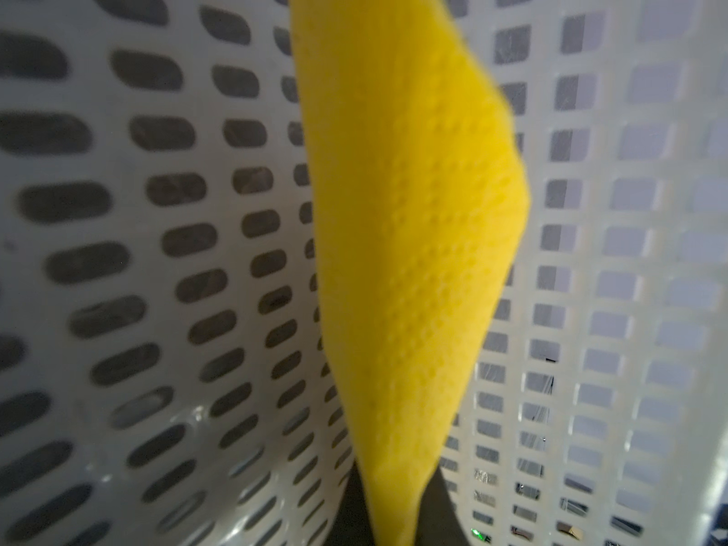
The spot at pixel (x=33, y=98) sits 0.052 m from the camera.
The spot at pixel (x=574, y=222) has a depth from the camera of 0.065 m.
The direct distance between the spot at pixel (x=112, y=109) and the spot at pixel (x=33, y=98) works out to 0.009 m.
